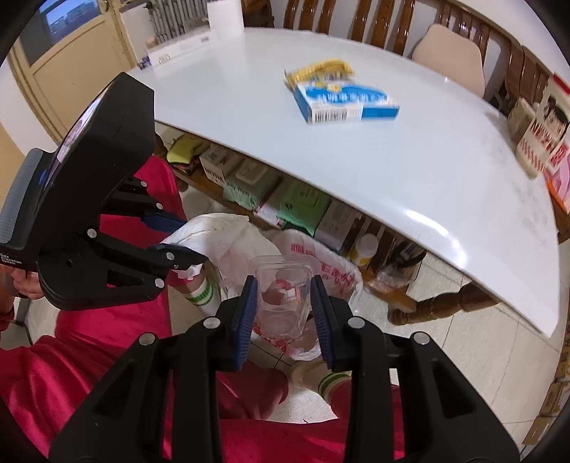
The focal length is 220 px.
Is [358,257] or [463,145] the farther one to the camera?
[358,257]

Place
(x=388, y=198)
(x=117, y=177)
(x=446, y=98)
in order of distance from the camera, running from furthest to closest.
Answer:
(x=446, y=98)
(x=388, y=198)
(x=117, y=177)

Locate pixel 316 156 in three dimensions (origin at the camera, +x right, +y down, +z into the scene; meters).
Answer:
(0.029, -0.066, 0.192)

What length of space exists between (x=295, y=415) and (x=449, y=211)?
0.658 m

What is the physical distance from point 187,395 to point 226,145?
0.713 ft

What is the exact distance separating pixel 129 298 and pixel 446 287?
871mm

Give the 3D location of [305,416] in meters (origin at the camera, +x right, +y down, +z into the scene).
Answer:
(0.062, 0.555, 0.467)

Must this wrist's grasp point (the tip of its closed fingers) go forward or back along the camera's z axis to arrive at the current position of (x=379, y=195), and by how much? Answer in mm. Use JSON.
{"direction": "forward", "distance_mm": 42}

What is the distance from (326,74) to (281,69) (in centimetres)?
8.4

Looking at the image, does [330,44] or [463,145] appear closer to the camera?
[463,145]

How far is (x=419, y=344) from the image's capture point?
59 mm

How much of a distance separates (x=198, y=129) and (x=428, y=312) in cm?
54.8

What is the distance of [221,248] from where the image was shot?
17.6 cm

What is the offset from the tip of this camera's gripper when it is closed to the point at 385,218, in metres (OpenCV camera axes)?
(0.081, -0.044, 0.036)

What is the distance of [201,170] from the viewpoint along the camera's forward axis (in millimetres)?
639

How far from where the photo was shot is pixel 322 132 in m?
0.206

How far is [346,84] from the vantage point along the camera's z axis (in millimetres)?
215

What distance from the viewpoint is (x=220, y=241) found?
17.6 centimetres

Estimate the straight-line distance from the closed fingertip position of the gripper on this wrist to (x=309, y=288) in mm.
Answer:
15

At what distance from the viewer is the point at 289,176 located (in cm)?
19.4

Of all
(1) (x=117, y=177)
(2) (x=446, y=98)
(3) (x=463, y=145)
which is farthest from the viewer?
(2) (x=446, y=98)

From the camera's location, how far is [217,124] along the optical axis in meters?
0.223

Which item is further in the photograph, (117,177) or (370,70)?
(370,70)

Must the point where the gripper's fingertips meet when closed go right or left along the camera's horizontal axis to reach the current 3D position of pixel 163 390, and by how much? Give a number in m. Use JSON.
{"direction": "left", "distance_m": 0.043}

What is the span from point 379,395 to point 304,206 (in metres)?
0.474

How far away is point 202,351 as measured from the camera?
0.061m

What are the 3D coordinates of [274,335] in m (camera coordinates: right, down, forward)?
(-0.007, 0.069, 0.130)
